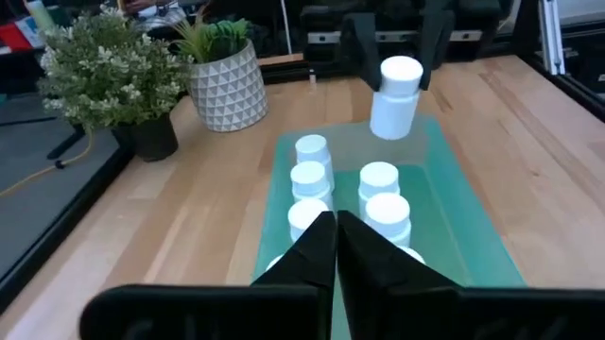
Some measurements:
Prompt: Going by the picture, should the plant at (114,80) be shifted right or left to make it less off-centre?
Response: Right.

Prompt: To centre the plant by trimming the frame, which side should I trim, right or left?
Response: Right.

